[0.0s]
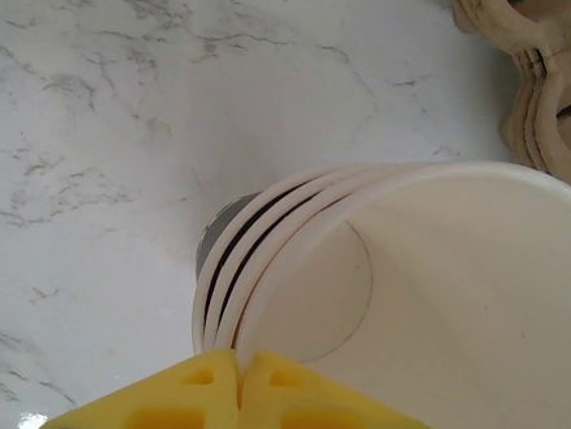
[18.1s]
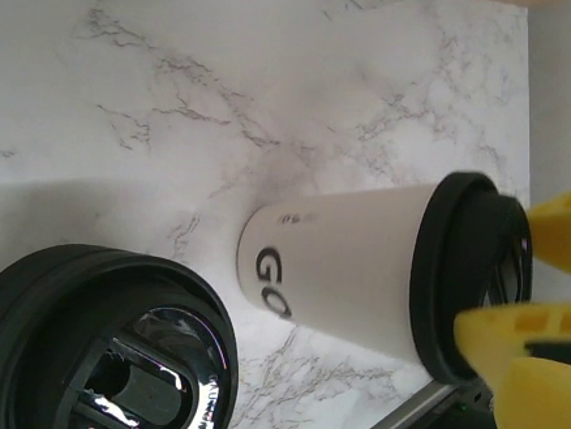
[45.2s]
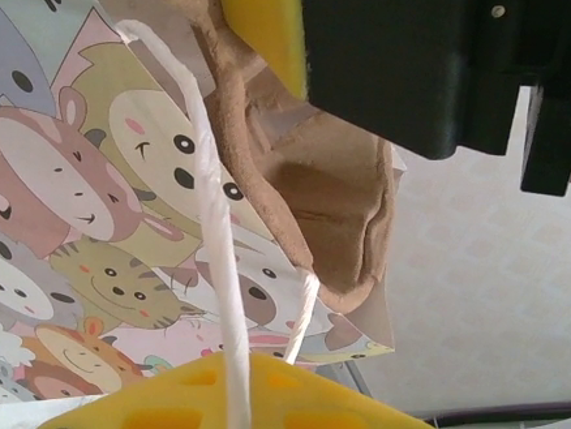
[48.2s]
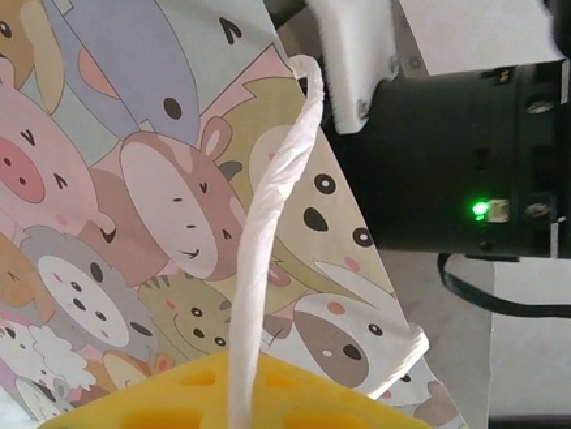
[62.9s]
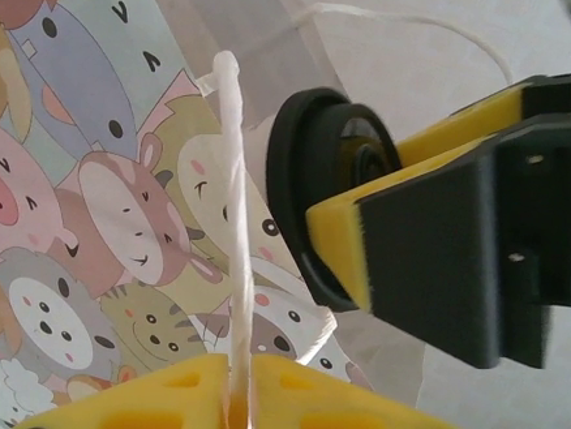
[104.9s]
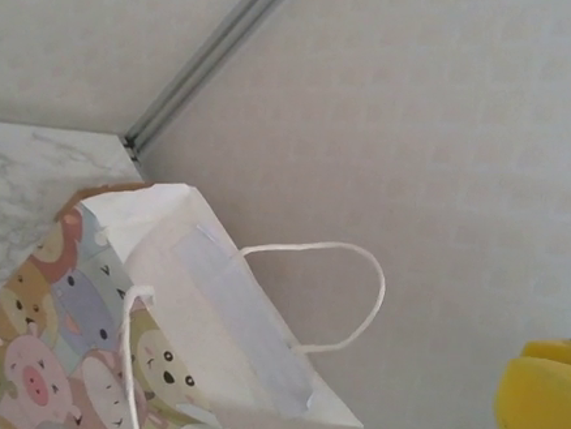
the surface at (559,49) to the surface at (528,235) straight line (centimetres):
21.6
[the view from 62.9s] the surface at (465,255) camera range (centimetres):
13.0
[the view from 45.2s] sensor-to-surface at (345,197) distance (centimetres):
20.0
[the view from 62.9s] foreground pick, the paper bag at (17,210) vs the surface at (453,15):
paper bag at (17,210)
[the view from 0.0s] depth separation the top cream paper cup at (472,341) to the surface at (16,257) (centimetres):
9.5
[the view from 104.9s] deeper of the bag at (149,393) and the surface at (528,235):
surface at (528,235)
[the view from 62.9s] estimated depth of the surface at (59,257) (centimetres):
19.8
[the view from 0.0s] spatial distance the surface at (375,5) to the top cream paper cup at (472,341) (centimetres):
19.1
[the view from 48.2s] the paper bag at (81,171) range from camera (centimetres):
15.1
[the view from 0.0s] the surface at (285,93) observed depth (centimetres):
26.2
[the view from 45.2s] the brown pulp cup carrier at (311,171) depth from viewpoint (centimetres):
20.8
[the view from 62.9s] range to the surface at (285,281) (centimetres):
15.9
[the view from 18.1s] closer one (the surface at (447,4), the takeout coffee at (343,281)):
takeout coffee at (343,281)
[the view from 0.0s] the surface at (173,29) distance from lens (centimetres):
24.8
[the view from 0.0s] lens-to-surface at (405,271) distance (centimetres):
16.6
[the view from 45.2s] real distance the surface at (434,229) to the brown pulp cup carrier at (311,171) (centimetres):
46.4
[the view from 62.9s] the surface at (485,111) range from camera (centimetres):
20.8
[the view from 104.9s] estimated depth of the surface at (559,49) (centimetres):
61.3
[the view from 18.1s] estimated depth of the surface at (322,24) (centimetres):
32.0
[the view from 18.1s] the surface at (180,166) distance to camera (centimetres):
23.9
